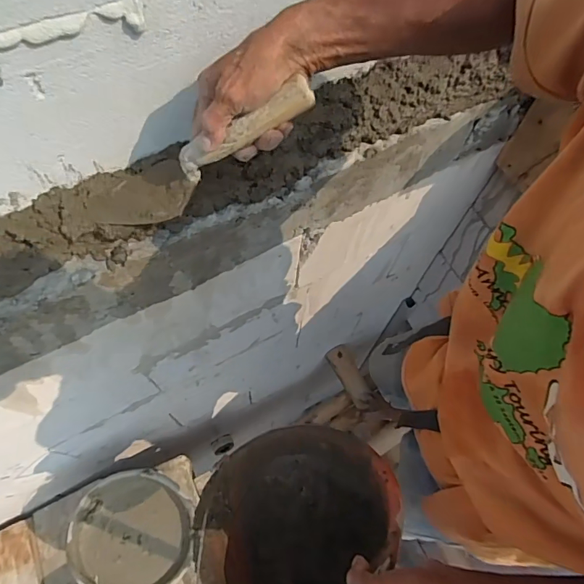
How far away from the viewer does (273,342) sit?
1.09 meters

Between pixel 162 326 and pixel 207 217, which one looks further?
pixel 162 326

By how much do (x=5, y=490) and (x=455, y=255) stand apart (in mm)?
1211

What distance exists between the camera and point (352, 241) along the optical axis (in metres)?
0.81

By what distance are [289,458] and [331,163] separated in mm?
416

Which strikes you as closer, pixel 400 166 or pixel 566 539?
pixel 566 539

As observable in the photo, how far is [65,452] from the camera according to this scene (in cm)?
99.6

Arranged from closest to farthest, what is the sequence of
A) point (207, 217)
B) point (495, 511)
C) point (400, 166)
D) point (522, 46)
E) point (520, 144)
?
point (522, 46) → point (495, 511) → point (207, 217) → point (400, 166) → point (520, 144)

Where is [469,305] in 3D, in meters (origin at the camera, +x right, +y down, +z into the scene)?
(0.161, 0.013, 0.397)

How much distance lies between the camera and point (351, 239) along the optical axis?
2.628ft

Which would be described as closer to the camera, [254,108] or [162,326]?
[254,108]

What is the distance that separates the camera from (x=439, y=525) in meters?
0.51

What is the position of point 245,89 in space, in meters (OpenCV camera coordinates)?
(-0.040, -0.172, 0.372)

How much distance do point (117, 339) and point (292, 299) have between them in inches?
14.50

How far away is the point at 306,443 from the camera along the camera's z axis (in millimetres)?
627

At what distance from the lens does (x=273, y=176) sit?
550 mm

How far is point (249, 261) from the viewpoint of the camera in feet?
2.21

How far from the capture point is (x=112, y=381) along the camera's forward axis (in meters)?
0.78

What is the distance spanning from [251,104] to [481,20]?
0.20m

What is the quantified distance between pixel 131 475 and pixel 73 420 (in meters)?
0.22

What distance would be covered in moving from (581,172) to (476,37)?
0.19 metres

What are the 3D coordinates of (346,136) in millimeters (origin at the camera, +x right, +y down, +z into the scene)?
(72, -206, 581)

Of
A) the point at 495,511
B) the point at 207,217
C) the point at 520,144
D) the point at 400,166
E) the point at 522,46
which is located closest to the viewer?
the point at 522,46
